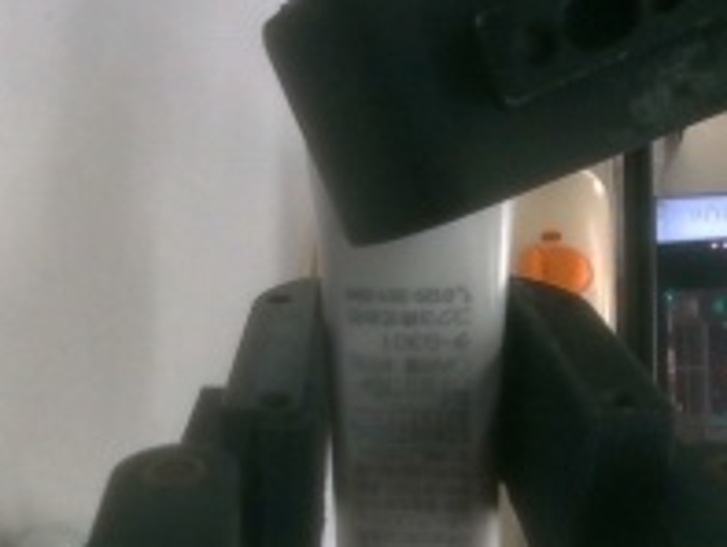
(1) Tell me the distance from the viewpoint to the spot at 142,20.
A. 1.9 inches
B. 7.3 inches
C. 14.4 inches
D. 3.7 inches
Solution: B. 7.3 inches
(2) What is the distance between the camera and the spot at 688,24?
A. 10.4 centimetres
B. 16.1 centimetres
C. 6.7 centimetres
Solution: C. 6.7 centimetres
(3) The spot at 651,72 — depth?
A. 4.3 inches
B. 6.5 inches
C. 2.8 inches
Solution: C. 2.8 inches
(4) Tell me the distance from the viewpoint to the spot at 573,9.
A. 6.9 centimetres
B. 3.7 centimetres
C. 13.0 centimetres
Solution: A. 6.9 centimetres
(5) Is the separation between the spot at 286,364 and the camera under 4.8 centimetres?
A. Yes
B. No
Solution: B. No
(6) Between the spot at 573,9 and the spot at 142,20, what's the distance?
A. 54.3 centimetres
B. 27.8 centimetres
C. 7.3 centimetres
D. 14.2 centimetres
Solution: D. 14.2 centimetres
